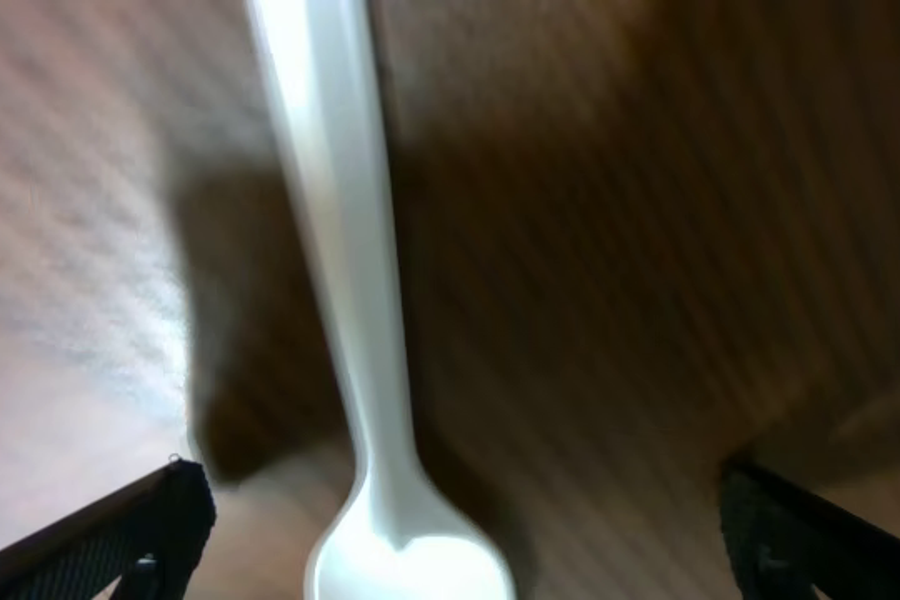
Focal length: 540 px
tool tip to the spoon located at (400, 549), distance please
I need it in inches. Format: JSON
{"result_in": 0.5}
